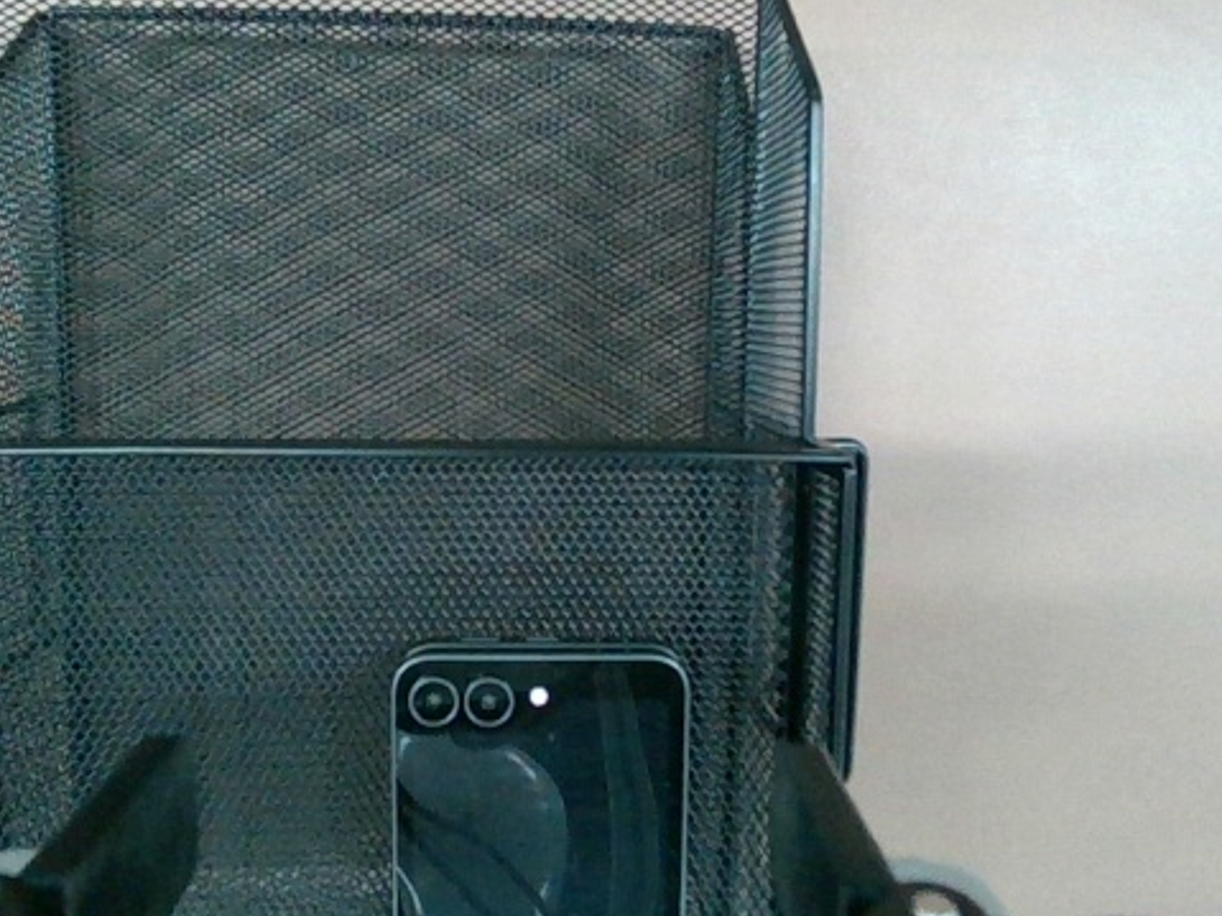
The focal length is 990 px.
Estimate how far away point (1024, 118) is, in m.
0.369
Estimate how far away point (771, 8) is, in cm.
27.7
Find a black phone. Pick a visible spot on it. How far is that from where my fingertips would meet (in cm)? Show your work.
Where the fingertips would meet: pixel (492, 766), depth ≈ 16.4 cm
Black phone: pixel (537, 748), depth ≈ 23.8 cm
Ahead = object depth - fingertip depth = 23.8 - 16.4 = 7.4 cm
Right of the fingertips ≈ 0.6 cm
Down from the fingertips ≈ 2.3 cm
Straight-line distance = √(ahead² + right² + down²) = √(7.4² + 0.6² + 2.3²) = 7.8 cm
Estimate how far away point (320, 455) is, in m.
0.227
